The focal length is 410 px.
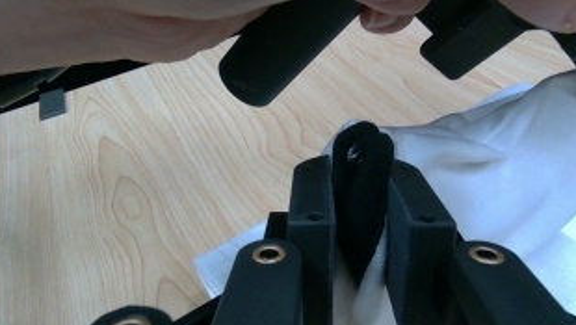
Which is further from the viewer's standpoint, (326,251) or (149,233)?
(149,233)

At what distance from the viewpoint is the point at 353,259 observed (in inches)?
3.52

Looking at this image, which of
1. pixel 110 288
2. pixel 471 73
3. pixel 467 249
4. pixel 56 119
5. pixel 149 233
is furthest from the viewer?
pixel 56 119

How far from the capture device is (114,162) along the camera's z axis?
0.301m

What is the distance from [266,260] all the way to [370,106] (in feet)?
0.846

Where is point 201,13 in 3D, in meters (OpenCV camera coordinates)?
(-0.016, -0.028, 0.078)

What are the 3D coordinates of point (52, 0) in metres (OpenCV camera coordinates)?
(-0.044, -0.031, 0.079)

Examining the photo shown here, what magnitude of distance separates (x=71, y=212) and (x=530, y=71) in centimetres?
35.8

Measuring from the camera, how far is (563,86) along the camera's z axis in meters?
0.130

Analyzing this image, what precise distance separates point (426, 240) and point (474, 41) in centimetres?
7.5

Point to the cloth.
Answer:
(497, 164)

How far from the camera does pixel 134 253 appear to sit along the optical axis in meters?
0.235

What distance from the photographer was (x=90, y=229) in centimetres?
25.4

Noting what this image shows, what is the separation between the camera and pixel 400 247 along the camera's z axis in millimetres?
77

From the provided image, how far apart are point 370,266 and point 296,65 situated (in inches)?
3.11

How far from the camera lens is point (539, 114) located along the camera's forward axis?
0.389ft

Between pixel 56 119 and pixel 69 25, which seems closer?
pixel 69 25

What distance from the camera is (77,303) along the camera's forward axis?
0.708 feet
